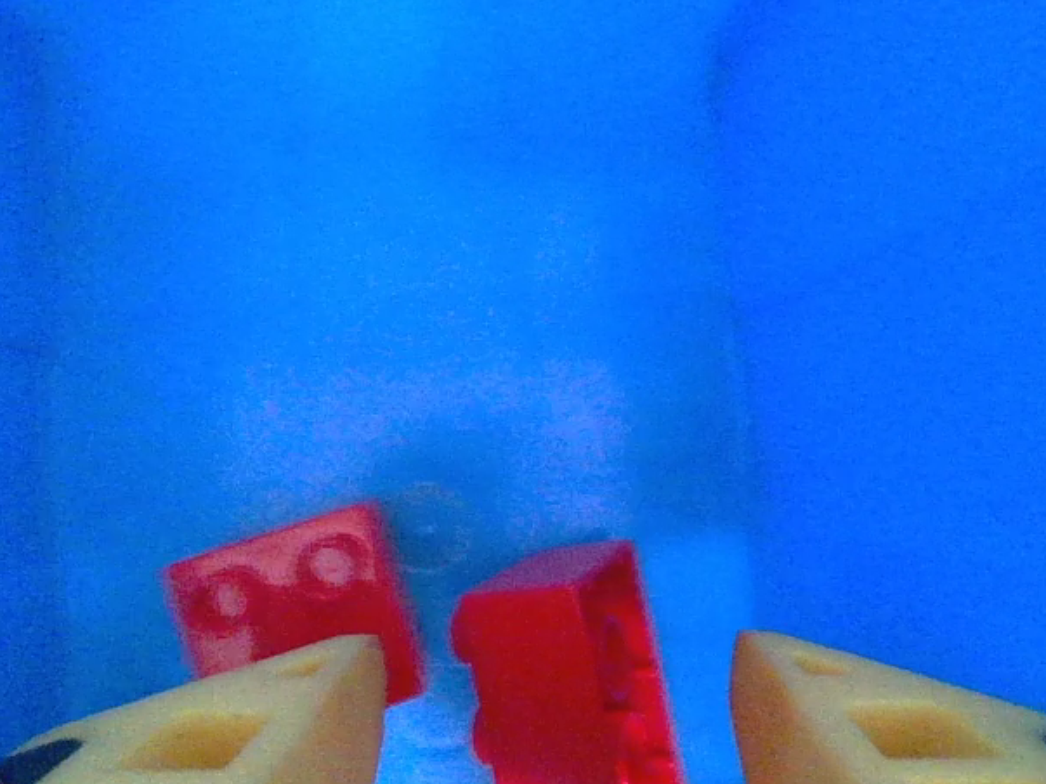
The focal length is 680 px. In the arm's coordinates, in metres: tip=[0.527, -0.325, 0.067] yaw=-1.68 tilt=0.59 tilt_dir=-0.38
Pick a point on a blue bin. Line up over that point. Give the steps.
Blue bin: at (850, 261)
Where the gripper would land: (555, 671)
Error right in the image ≈ 0.041 m
Error up in the image ≈ 0.057 m
Image right, in the arm's axes = (cos(yaw), sin(yaw)) = (cos(-1.68), sin(-1.68)) = (-0.109, -0.994)
Image up, in the arm's axes = (-sin(yaw), cos(yaw)) = (0.994, -0.109)
Move = error right × image right + error up × image up = 0.041 × (-0.109, -0.994) + 0.057 × (0.994, -0.109) = (0.052, -0.047) m
Goal = tip + move = (0.527, -0.325) + (0.052, -0.047) = (0.579, -0.372) m
Distance to move = √(0.052² + (-0.047)²) = 0.070 m
Lined up before the move (within 0.02 m)? 0.070 ≥ 0.02, so no
